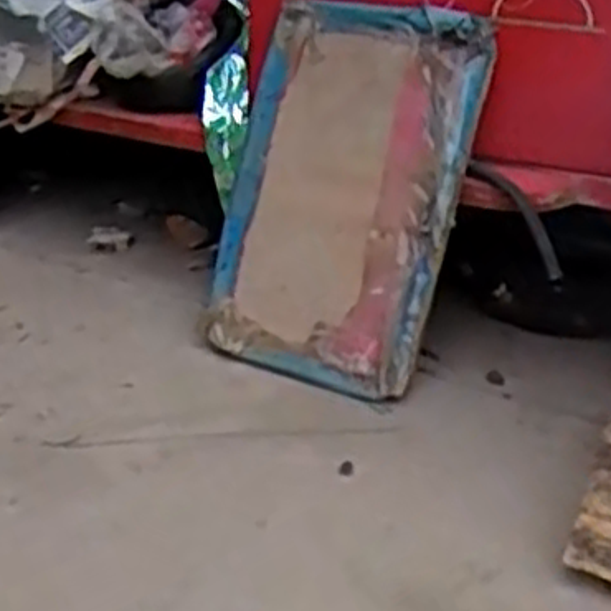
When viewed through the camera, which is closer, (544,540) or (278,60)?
(544,540)

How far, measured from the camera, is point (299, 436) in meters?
1.234

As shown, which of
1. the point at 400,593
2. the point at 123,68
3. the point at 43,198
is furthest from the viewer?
the point at 43,198

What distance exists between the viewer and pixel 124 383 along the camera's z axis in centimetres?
133.6

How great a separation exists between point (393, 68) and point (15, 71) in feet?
2.250

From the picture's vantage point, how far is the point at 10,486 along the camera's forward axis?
1.111 m

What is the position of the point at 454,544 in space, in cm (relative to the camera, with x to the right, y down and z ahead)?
(14.2, 22.7, 106.5)

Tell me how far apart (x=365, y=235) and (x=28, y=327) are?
0.489m

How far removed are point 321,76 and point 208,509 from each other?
542 millimetres

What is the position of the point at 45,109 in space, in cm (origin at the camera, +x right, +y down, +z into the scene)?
(-40.1, -30.1, 165.7)

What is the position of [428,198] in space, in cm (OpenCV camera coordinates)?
(14.1, -12.3, 125.7)

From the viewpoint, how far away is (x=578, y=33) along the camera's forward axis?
1.172 meters

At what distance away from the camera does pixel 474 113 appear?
123.8 cm

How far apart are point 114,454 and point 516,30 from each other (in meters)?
0.643

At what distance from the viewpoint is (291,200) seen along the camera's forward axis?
4.414ft

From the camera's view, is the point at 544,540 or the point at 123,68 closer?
the point at 544,540

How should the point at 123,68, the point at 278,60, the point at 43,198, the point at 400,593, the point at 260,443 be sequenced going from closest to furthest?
the point at 400,593 → the point at 260,443 → the point at 278,60 → the point at 123,68 → the point at 43,198

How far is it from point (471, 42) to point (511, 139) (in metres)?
0.119

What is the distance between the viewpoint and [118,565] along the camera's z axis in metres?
1.036

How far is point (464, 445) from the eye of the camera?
1.225 meters

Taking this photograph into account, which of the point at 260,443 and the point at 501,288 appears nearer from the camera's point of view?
the point at 260,443

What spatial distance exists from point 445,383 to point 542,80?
0.383m

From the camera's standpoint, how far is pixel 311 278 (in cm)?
133.3
